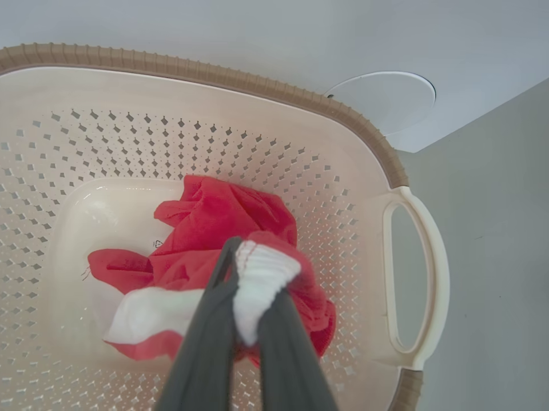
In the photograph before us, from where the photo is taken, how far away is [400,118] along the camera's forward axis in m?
0.291

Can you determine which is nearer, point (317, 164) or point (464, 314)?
point (317, 164)

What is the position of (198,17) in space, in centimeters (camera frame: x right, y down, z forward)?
(-4.8, -12.1, 17.0)

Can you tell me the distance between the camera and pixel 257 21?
0.575ft

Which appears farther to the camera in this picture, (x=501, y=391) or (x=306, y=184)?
(x=501, y=391)

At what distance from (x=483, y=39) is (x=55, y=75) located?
0.273 m

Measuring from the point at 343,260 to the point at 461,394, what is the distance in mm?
299

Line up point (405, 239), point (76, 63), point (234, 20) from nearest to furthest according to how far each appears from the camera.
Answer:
point (76, 63) < point (234, 20) < point (405, 239)

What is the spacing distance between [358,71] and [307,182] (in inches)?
3.90

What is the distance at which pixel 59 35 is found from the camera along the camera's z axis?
177 millimetres

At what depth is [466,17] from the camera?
0.174 m

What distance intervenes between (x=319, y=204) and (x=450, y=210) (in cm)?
28.7

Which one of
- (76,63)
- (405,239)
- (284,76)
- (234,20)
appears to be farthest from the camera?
(405,239)

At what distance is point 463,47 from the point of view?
0.197 m

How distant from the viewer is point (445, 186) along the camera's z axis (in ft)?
1.346

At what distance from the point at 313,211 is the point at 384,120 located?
14.9 centimetres

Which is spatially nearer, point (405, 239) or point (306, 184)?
point (306, 184)

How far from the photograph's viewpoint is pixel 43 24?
167 millimetres

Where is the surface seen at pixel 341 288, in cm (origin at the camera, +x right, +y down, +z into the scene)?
(4.2, 5.4, 18.5)

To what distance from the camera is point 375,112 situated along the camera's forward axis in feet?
0.918

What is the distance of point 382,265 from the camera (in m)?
0.163

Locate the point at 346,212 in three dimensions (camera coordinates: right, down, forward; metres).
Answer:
(0.047, 0.005, 0.188)

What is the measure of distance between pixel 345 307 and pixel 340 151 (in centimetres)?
9.8
